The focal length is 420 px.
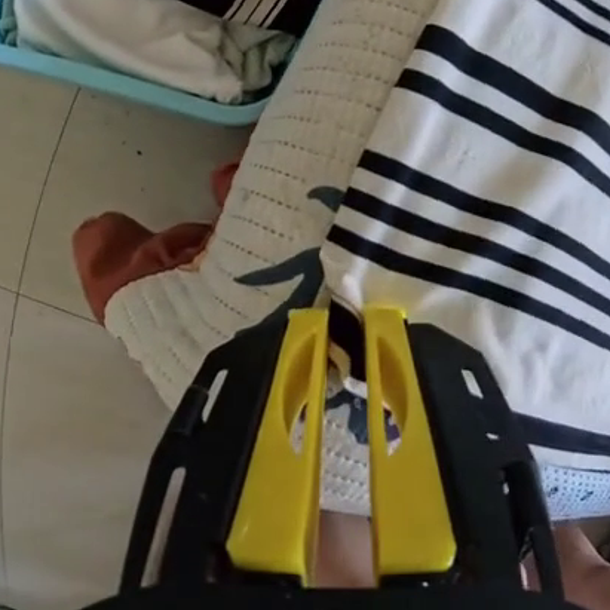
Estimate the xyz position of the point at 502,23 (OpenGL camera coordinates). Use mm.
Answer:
(87, 130, -150)

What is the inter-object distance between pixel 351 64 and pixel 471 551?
184 mm

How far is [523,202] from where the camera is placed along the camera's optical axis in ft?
0.513

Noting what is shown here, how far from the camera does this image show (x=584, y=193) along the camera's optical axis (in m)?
0.161

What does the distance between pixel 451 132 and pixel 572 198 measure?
66 mm

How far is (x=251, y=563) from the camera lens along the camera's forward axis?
2.44 inches

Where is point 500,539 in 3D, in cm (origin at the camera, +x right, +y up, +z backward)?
(3.2, -4.0, -5.9)

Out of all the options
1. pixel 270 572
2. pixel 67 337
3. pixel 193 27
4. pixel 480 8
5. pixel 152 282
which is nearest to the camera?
pixel 270 572

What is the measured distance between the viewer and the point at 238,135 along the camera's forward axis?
59.9cm

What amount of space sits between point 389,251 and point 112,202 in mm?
562

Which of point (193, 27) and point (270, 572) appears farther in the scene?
point (193, 27)

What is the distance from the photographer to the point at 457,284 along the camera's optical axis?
15.8 centimetres

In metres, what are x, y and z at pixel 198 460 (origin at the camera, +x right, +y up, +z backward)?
(-0.021, -0.030, -0.077)

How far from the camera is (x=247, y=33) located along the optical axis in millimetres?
376

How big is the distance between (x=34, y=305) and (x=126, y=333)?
1.645ft

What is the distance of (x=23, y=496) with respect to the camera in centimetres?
66.8

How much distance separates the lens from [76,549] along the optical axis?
71.8 centimetres

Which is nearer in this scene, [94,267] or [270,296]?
[270,296]

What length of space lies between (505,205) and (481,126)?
0.035m

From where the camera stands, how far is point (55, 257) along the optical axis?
0.592 m

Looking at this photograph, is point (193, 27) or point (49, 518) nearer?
point (193, 27)

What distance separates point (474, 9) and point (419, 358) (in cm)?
15.9

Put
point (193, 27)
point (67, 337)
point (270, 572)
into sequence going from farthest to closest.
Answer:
point (67, 337) → point (193, 27) → point (270, 572)
